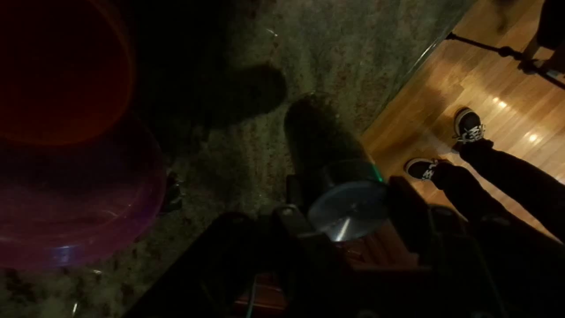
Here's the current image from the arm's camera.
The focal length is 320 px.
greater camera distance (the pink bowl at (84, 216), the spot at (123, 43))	The pink bowl at (84, 216).
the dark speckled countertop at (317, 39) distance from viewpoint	26.2 centimetres.
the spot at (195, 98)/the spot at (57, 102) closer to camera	The spot at (57, 102).
